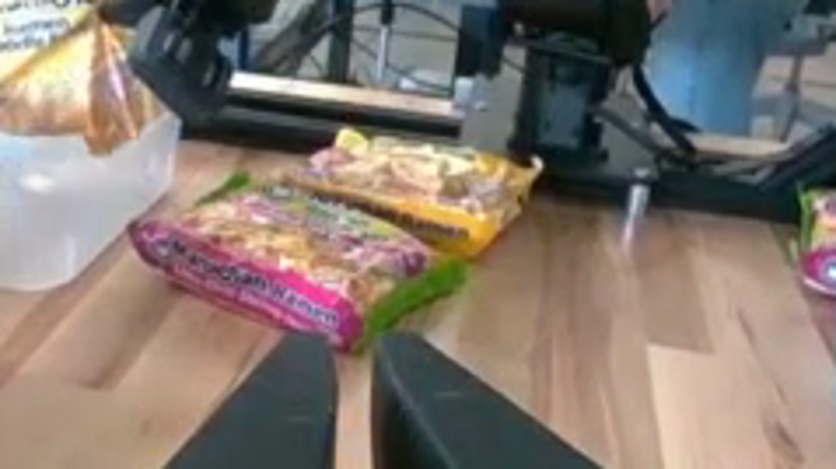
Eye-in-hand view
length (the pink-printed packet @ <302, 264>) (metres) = 0.13
